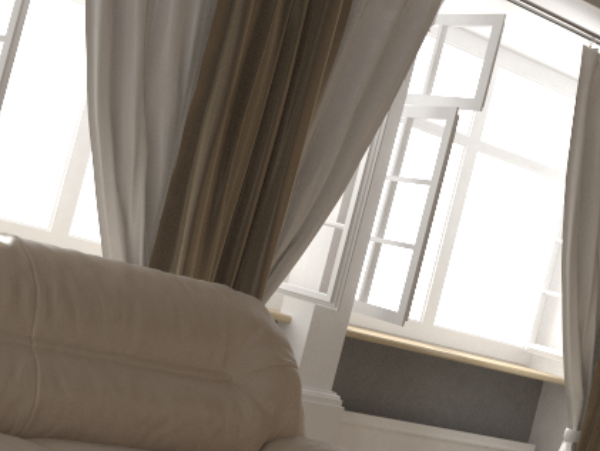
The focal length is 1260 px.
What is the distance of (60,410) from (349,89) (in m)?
1.98

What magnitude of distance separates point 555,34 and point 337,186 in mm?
1682

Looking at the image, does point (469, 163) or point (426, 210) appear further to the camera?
point (469, 163)

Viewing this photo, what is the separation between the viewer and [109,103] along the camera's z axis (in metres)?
3.98

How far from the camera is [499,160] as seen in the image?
6.43 m

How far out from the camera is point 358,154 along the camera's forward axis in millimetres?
4672

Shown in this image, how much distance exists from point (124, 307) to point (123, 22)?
3.77 ft

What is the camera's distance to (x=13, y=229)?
475 cm

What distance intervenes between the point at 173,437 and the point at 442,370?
308 centimetres

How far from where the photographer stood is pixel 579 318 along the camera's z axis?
5.63 m

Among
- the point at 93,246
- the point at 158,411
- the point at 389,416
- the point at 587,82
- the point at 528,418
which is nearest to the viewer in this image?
the point at 158,411

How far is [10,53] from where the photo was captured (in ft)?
12.8

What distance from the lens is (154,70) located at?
4098 millimetres

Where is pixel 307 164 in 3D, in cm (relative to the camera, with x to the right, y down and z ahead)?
(2, -22, 458)

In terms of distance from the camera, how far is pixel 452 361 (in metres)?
6.20

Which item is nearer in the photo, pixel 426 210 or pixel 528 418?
pixel 426 210

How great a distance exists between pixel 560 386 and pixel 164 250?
309cm

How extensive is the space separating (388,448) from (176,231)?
7.02ft

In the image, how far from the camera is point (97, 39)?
3.93 m

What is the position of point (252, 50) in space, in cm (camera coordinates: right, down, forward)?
(-16, -59, 423)

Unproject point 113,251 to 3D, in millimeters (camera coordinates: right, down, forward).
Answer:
(-608, 86, 4087)

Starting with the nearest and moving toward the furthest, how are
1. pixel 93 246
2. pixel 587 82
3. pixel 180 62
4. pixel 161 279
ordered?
pixel 161 279 → pixel 180 62 → pixel 93 246 → pixel 587 82

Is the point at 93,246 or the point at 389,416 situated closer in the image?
the point at 93,246
